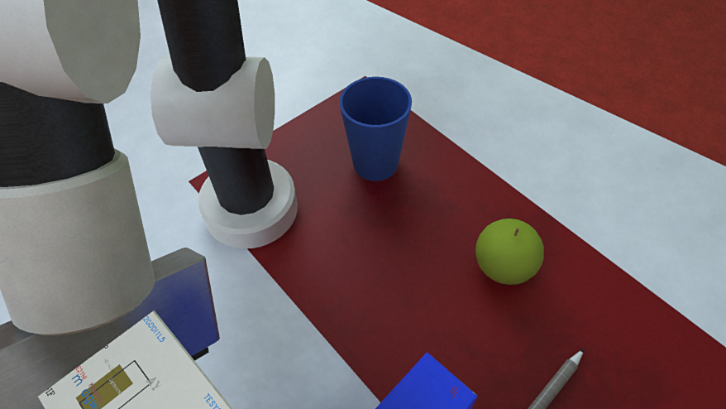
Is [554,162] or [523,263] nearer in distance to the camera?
[523,263]

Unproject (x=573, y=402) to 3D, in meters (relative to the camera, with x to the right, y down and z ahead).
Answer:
(0.181, 0.171, 0.469)

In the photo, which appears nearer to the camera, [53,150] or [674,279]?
[53,150]

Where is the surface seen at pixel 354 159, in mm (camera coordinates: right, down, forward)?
(-10, -50, 602)

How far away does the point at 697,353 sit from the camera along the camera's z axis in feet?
1.615

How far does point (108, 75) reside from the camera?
241 mm

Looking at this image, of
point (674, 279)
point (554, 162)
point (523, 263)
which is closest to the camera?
point (523, 263)

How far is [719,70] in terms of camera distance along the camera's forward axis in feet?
5.778

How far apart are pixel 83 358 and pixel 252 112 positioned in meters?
0.219

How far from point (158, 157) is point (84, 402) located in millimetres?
476

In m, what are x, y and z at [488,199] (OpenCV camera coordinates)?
(0.138, -0.005, 0.598)

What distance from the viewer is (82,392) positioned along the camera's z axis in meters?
0.212

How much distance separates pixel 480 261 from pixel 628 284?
0.151 m

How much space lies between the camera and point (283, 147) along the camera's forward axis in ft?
2.133

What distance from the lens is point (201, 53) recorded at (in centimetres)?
40.9

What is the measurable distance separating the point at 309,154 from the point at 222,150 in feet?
0.595

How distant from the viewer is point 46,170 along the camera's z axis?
235 millimetres

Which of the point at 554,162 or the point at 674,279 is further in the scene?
the point at 554,162

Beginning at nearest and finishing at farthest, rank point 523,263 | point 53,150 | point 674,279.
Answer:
point 53,150, point 523,263, point 674,279

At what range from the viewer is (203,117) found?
0.432 m

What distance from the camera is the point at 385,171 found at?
1.984ft

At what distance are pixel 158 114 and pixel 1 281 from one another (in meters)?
0.210

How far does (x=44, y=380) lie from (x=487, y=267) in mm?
366
